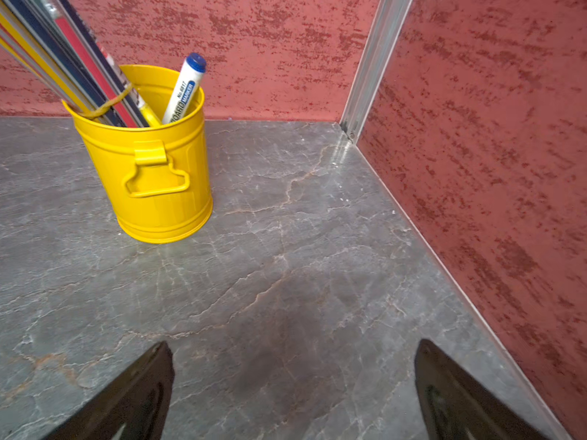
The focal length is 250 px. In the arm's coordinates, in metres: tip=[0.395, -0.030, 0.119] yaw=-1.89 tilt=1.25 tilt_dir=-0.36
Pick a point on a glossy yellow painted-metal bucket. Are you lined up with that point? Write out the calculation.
Glossy yellow painted-metal bucket: at (155, 168)
Spot straight below the gripper: (268, 410)
Offset right in the picture ≈ -0.099 m
Offset up in the picture ≈ 0.118 m
Picture right, in the arm's axes = (cos(yaw), sin(yaw)) = (cos(-1.89), sin(-1.89)) = (-0.314, -0.949)
Picture up, in the arm's axes = (-sin(yaw), cos(yaw)) = (0.949, -0.314)
Move = offset right × picture right + offset up × picture up = -0.099 × (-0.314, -0.949) + 0.118 × (0.949, -0.314) = (0.143, 0.057) m
Goal = tip + move = (0.395, -0.030) + (0.143, 0.057) = (0.538, 0.027) m
Distance to move = √(0.143² + 0.057²) = 0.154 m
Lined up (within 0.02 m)? 0.154 ≥ 0.02, so no
